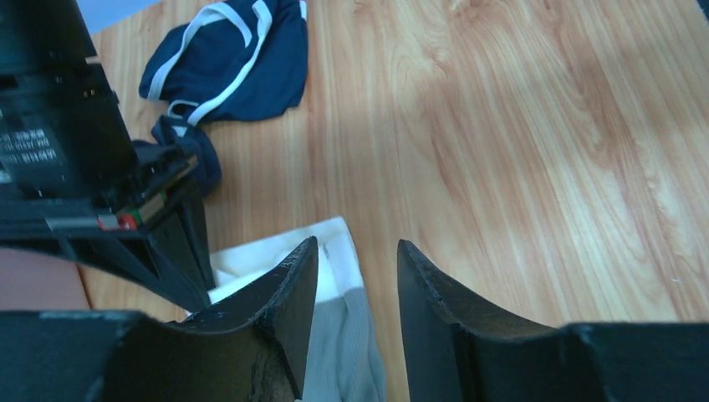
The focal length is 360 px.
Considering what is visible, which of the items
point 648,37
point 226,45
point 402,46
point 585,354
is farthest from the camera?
point 226,45

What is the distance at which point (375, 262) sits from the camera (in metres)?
0.238

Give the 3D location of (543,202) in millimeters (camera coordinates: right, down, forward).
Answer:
(108, -1, 213)

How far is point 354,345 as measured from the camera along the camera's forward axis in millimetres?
208

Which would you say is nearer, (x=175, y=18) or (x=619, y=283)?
(x=619, y=283)

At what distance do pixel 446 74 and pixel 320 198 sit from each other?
0.126m

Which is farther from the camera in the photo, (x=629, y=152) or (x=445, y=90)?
(x=445, y=90)

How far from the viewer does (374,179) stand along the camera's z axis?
0.255 metres

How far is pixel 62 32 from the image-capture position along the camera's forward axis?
163 millimetres

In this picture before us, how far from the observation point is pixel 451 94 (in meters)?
0.251

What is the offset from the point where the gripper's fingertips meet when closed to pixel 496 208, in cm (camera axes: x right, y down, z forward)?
(8.4, -1.5, 7.2)

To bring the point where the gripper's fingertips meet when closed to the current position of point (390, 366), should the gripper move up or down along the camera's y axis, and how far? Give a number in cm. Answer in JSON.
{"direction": "down", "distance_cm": 8.0}

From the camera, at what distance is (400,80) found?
268mm

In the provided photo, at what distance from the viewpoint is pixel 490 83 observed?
0.244 meters

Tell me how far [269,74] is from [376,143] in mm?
110

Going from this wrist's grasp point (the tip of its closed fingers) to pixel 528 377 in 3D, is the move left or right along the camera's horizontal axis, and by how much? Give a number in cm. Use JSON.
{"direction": "right", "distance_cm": 2.2}

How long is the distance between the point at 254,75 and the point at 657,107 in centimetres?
27.8

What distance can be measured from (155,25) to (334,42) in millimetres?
231

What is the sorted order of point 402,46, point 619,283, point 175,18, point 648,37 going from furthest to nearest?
point 175,18, point 402,46, point 648,37, point 619,283

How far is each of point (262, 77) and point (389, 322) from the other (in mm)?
214

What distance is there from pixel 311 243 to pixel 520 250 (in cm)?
13.5

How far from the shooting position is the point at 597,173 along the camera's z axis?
20.7cm

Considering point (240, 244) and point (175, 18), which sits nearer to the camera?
point (240, 244)

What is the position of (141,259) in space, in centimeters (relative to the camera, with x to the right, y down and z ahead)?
(-12.7, 3.2, 20.8)

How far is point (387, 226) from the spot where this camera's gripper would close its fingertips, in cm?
9.5

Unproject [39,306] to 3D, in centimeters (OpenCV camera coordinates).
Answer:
(-24.2, 7.7, 26.9)

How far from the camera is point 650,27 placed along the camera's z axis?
0.715 ft
